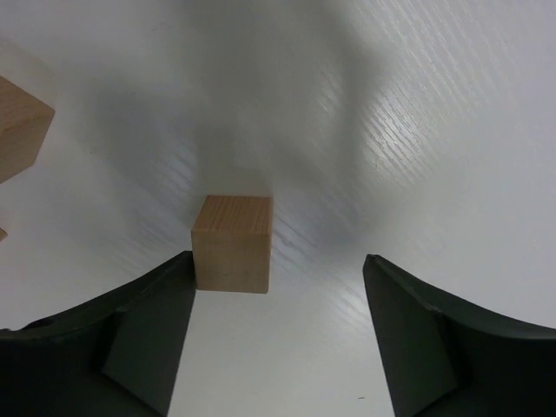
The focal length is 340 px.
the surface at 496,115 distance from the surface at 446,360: 4 inches.
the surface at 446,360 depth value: 3 inches.
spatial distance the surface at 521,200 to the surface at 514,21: 3 inches.
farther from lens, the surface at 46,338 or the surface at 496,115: The surface at 496,115.
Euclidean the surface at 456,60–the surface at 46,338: 6 inches.
